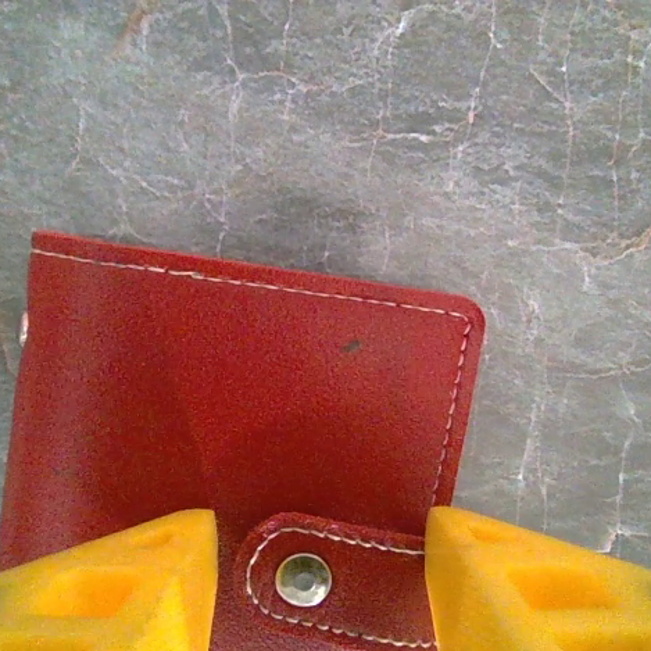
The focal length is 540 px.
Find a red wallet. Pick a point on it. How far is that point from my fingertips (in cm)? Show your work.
Where the fingertips would meet: at (321, 532), depth ≈ 9.3 cm
Red wallet: at (293, 403), depth ≈ 8.9 cm
Ahead = object depth - fingertip depth = 8.9 - 9.3 = -0.4 cm
Right of the fingertips ≈ -0.5 cm
Down from the fingertips ≈ -2.3 cm
Straight-line distance = √(ahead² + right² + down²) = √((-0.4)² + (-0.5)² + (-2.3)²) = 2.4 cm
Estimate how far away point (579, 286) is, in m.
0.106
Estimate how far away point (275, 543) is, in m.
0.090
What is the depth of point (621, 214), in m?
0.104
